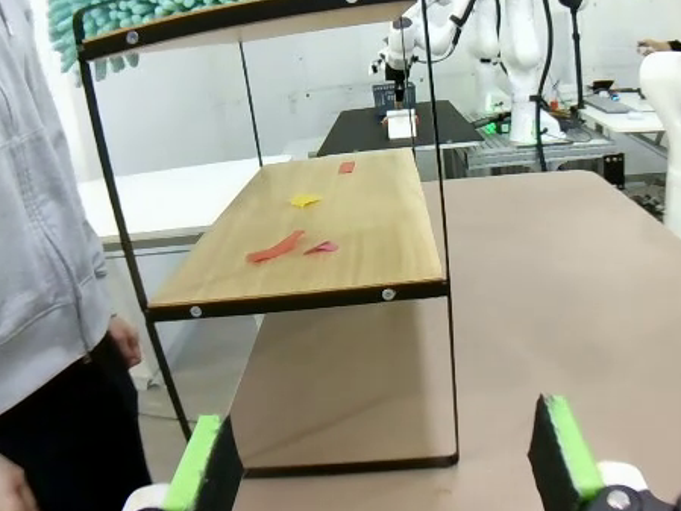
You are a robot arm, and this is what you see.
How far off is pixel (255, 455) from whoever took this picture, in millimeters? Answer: 441 mm
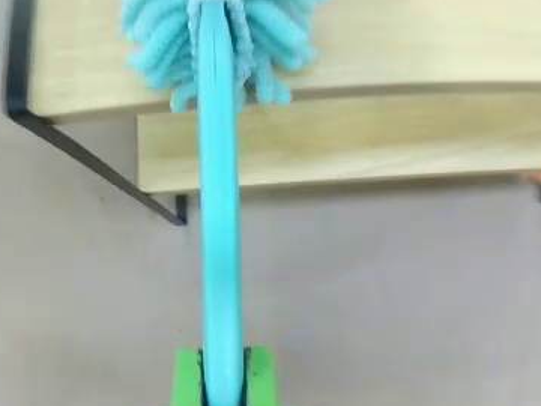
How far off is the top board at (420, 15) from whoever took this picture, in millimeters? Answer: 218 mm
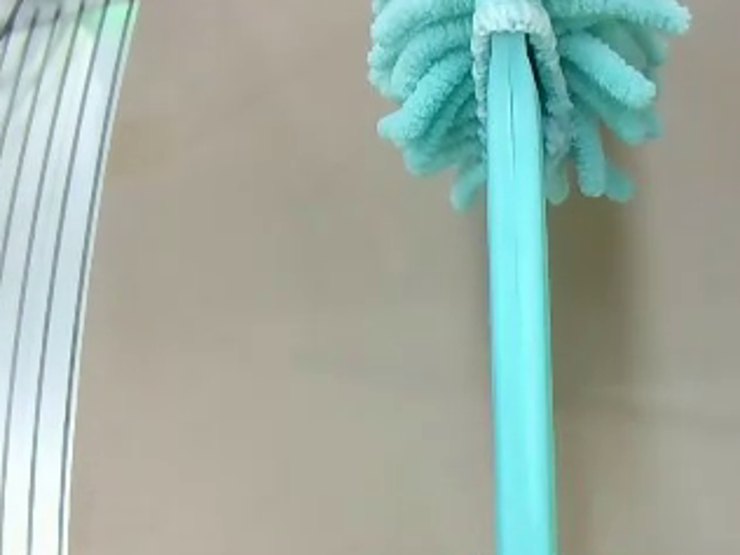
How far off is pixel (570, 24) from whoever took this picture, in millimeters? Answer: 173 mm
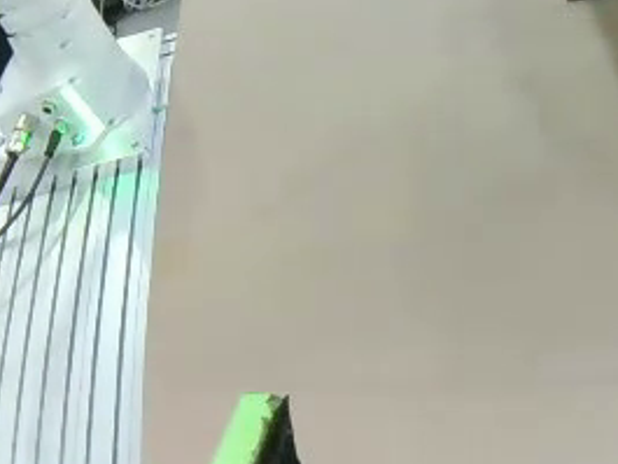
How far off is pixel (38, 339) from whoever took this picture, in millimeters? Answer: 869 mm
